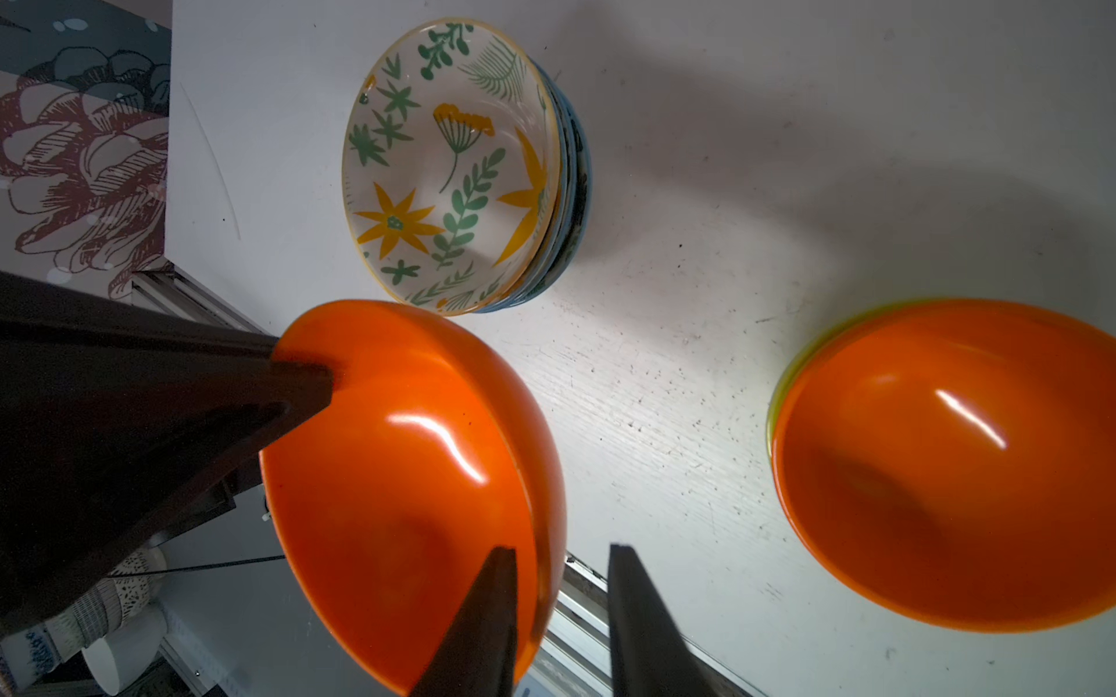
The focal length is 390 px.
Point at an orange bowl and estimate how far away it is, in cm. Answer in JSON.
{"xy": [943, 419], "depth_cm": 18.3}
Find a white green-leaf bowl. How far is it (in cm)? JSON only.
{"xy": [451, 161], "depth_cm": 21.3}
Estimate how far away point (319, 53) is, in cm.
30.8
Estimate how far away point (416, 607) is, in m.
0.13
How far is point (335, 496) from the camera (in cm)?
13.8
